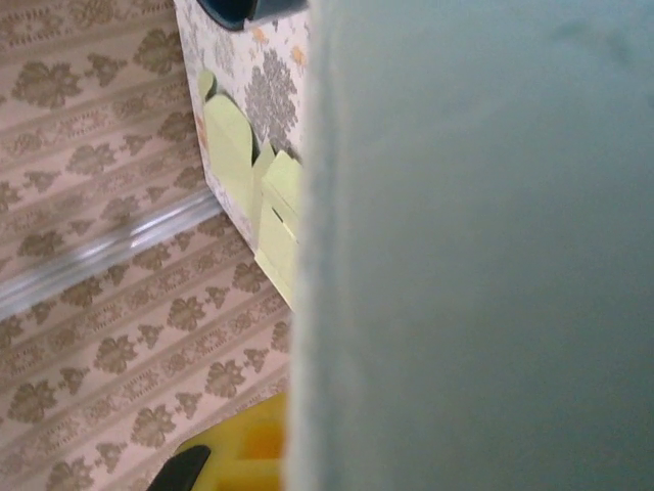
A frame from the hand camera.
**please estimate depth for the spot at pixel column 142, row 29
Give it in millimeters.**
Depth: 462 millimeters.

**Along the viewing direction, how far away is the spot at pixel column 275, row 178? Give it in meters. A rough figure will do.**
It's roughly 0.38 meters from the lens.

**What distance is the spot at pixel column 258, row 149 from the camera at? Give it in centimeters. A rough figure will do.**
The depth is 45 centimeters.

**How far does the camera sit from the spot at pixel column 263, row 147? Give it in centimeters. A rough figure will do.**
It's 43 centimeters away.

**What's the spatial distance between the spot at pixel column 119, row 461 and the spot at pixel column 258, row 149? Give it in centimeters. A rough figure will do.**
Roughly 55 centimeters.

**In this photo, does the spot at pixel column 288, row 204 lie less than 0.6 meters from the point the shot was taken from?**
yes

